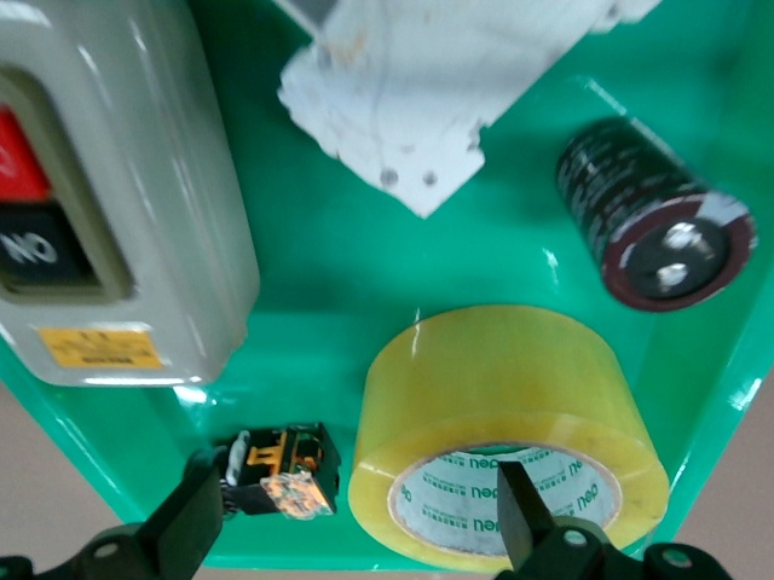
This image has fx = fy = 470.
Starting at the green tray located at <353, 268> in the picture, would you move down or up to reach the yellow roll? down
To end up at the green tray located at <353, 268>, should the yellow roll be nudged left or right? left
